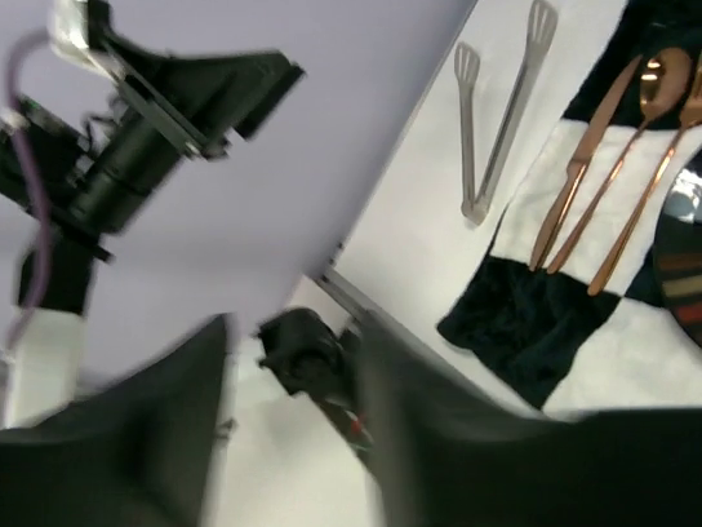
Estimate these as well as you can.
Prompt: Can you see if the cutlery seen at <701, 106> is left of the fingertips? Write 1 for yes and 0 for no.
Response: 0

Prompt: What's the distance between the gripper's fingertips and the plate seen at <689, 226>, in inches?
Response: 13.5

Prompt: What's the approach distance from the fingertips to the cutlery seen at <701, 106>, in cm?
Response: 26.3

